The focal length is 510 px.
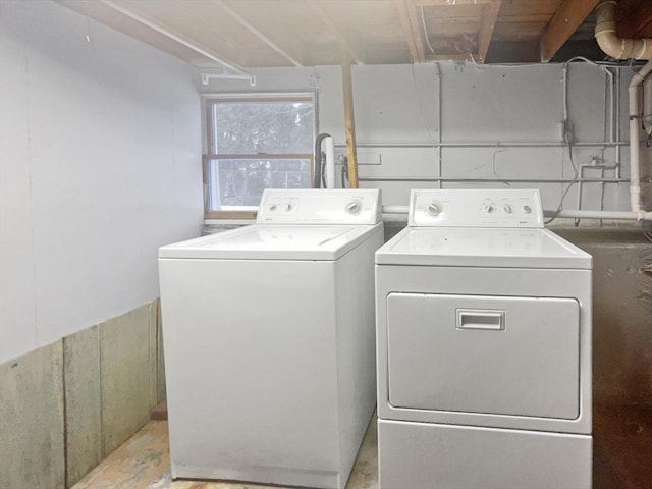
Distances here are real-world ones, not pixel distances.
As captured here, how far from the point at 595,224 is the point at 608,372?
89 centimetres

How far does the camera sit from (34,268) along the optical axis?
197 centimetres

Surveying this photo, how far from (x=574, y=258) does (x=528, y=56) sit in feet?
6.75

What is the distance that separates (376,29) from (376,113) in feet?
1.91

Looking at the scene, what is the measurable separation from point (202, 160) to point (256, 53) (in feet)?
2.66

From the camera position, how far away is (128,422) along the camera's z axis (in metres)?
2.54

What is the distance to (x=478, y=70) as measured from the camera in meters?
3.21

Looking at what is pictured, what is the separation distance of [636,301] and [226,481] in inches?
93.5

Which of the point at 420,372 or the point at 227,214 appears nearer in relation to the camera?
the point at 420,372

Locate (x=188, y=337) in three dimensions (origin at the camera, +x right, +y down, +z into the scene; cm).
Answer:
(-52, 35, 195)

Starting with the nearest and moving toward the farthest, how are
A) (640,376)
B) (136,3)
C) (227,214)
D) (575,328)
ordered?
(575,328)
(136,3)
(640,376)
(227,214)

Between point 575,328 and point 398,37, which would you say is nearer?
point 575,328

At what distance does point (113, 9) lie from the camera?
7.43 feet

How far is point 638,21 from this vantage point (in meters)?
2.63

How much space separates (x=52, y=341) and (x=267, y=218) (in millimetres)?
1242

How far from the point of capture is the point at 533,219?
2604mm

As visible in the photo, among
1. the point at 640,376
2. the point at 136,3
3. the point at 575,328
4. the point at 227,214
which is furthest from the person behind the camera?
the point at 227,214

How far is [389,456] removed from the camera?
1.79 m

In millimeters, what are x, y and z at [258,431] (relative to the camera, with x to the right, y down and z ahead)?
(-256, 706, 1934)

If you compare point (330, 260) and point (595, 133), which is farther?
point (595, 133)

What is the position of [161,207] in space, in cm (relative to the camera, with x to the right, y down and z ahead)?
(-94, -21, 293)

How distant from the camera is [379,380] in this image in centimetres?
178

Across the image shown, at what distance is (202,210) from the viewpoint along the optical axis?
11.5 feet
